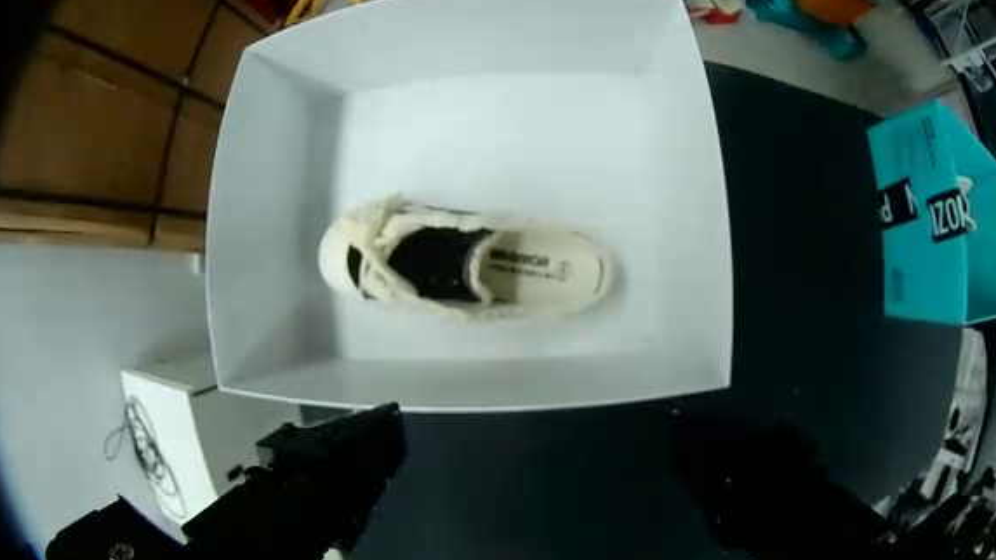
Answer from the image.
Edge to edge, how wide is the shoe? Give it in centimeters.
I'd put it at 8 centimetres.
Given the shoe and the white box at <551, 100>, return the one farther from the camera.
My answer is the white box.
